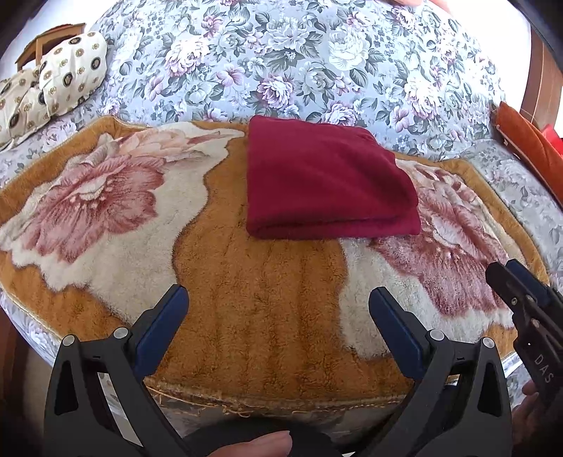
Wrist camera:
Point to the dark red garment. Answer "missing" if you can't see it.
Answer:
(327, 183)
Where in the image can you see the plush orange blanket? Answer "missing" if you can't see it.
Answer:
(260, 316)
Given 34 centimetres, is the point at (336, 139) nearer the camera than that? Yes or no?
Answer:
Yes
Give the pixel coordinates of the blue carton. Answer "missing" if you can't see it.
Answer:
missing
